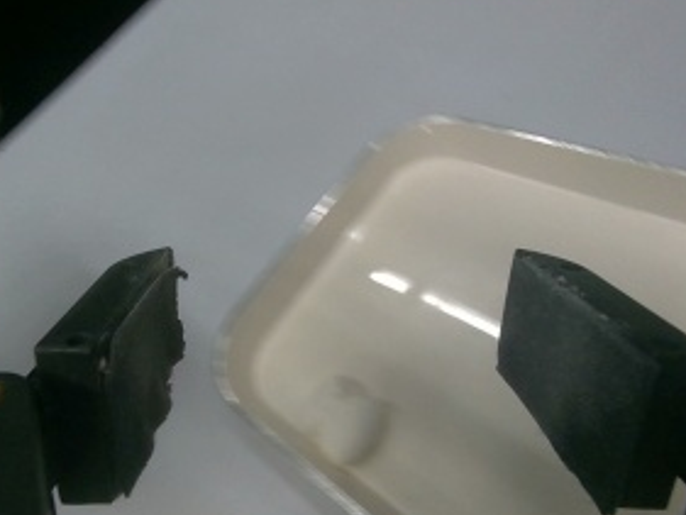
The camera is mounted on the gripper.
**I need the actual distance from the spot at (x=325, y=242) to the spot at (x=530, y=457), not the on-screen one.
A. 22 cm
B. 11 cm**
B. 11 cm

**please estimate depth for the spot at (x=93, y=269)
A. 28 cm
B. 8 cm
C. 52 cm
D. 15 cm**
A. 28 cm

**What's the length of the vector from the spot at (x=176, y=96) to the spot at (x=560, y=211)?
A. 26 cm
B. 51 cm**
A. 26 cm

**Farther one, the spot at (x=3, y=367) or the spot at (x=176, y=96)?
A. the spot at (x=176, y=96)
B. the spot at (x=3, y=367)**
A. the spot at (x=176, y=96)

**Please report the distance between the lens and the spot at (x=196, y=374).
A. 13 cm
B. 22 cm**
B. 22 cm

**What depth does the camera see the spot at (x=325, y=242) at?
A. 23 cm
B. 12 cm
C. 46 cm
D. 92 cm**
A. 23 cm

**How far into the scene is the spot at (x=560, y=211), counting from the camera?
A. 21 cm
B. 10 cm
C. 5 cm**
A. 21 cm

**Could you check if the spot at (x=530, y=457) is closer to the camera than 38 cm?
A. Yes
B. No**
A. Yes

